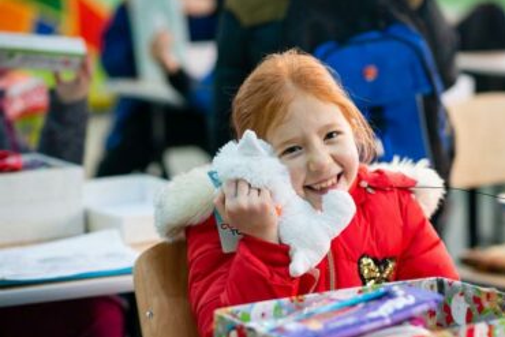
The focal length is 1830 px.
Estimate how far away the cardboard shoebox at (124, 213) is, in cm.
402.1
